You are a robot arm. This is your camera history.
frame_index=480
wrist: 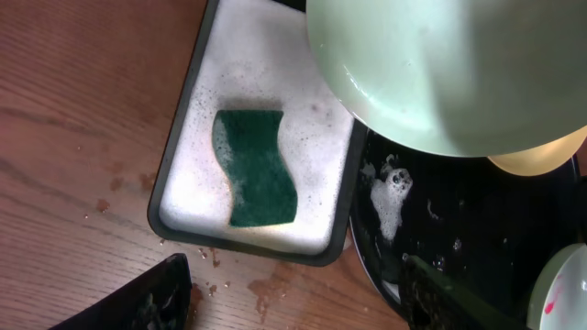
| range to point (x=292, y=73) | 0.323 m. |
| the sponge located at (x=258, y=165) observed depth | 0.291 m. |
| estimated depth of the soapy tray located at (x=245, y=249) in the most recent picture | 0.293 m. |
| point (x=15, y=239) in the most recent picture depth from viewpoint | 0.263 m. |
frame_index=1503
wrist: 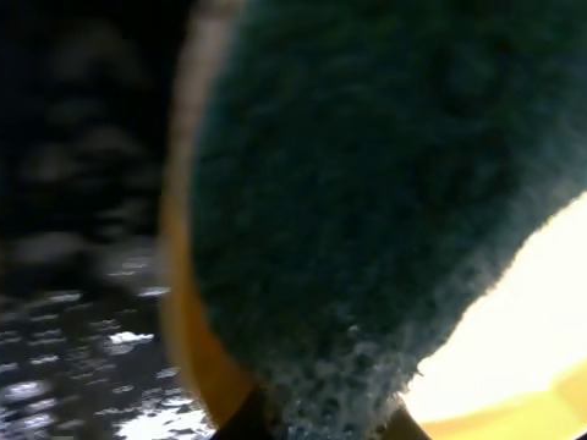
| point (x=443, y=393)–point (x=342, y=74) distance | 0.111 m. |
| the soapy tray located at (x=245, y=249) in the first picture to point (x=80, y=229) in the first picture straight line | 0.156 m. |
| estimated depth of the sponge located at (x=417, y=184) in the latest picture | 0.087 m. |
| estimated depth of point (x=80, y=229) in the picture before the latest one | 0.277 m. |
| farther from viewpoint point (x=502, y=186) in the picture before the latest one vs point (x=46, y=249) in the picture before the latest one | Point (x=502, y=186) in the picture before the latest one. |
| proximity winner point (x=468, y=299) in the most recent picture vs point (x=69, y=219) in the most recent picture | Point (x=69, y=219) in the most recent picture. |
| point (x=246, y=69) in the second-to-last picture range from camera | 0.311 m. |
